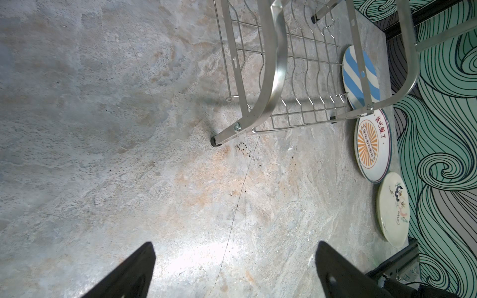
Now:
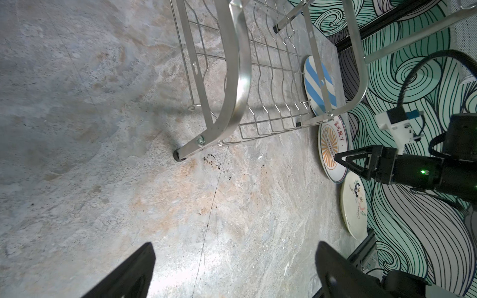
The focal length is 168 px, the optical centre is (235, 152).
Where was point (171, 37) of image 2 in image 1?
[212, 35]
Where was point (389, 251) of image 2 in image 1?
[435, 267]
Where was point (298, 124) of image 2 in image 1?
[332, 118]
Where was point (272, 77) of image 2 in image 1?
[307, 69]
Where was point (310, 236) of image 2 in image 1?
[338, 233]
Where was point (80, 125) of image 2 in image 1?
[141, 111]
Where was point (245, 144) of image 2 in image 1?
[275, 135]
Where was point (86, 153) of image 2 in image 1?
[145, 134]
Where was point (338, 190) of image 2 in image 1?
[374, 191]
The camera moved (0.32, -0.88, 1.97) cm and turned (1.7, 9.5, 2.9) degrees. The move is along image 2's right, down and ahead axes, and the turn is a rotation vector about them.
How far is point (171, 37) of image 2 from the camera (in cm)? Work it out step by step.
Same point in image 1: (212, 35)
Lens distortion: small, but non-square pixels can throw off triangulation
Depth ≈ 23.7 cm
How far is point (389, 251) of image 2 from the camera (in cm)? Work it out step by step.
Same point in image 1: (435, 267)
Lens distortion: small, but non-square pixels can throw off triangulation
Depth ≈ 62.9 cm
